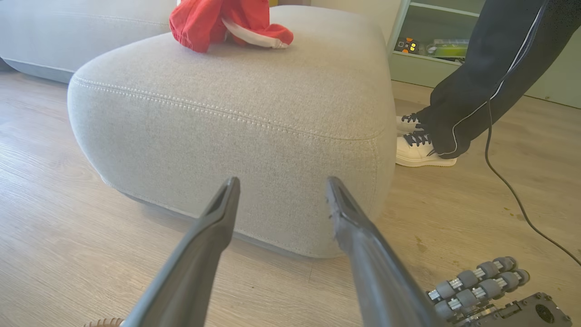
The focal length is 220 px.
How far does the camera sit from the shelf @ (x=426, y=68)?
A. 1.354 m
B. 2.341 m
A. 1.354 m
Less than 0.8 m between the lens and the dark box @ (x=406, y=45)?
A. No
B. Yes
A. No
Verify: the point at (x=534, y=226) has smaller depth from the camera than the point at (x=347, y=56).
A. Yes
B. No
B. No
